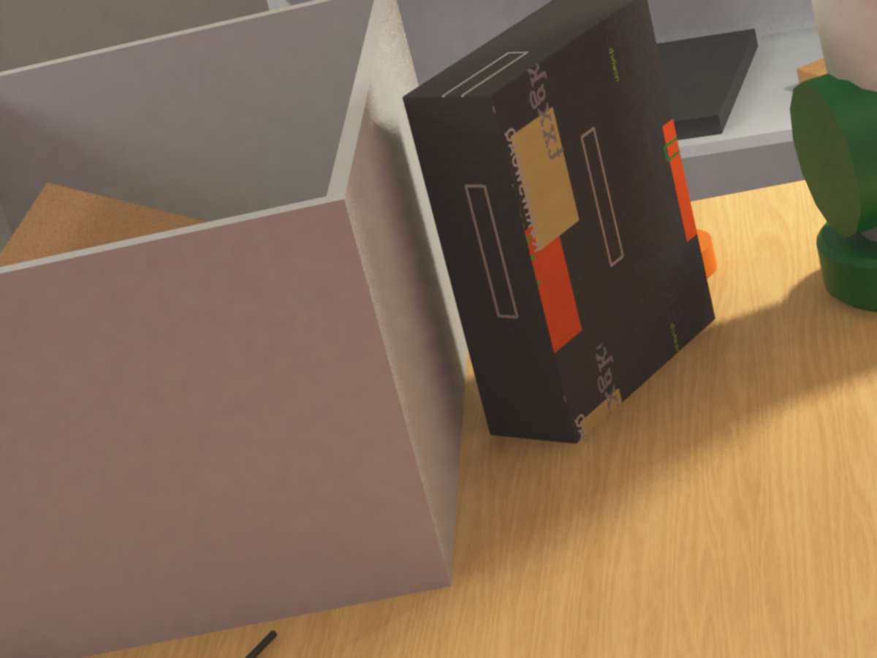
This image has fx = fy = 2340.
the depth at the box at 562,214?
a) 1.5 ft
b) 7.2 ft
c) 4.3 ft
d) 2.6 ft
c) 4.3 ft
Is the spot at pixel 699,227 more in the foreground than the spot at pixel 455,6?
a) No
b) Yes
b) Yes
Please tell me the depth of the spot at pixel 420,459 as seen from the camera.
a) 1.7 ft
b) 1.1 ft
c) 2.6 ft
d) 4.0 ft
d) 4.0 ft
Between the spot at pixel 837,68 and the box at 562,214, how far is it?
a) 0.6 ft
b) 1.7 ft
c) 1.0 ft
a) 0.6 ft
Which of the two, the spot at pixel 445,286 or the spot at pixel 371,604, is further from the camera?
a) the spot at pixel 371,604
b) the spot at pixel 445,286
b) the spot at pixel 445,286
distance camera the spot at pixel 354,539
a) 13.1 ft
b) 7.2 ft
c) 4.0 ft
c) 4.0 ft
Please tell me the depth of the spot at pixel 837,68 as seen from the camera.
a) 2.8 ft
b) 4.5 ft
b) 4.5 ft
